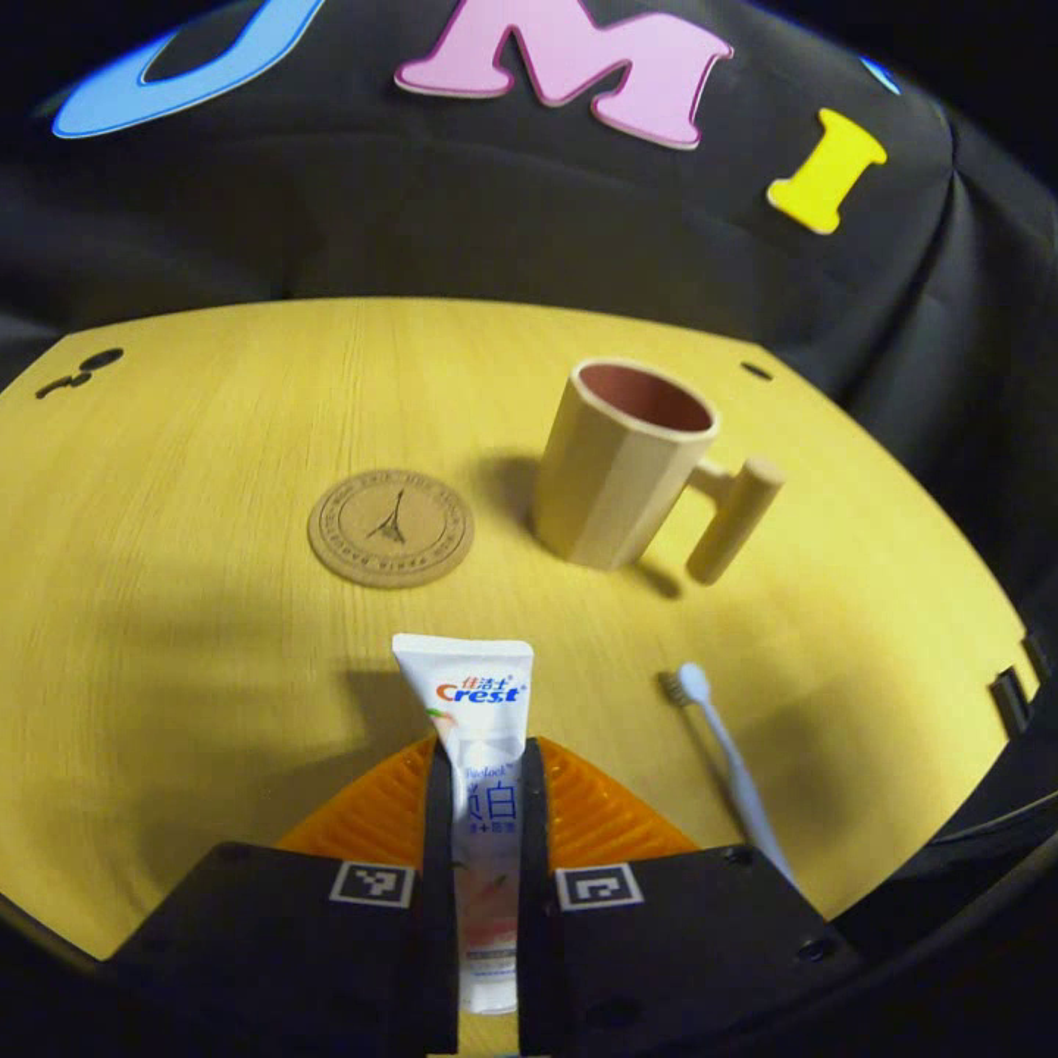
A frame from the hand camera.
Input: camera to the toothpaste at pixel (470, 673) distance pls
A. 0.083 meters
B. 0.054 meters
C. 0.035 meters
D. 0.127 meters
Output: D
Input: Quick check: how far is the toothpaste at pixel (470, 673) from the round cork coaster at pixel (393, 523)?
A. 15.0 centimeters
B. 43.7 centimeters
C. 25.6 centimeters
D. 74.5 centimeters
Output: A
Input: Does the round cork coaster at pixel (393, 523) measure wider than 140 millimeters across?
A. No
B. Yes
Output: A
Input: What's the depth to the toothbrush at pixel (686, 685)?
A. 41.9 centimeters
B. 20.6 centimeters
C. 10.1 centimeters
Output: B
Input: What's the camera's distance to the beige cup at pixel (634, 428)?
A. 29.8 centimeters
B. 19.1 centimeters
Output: B
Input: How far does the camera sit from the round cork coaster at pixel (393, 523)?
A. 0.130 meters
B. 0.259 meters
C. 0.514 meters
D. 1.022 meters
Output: B
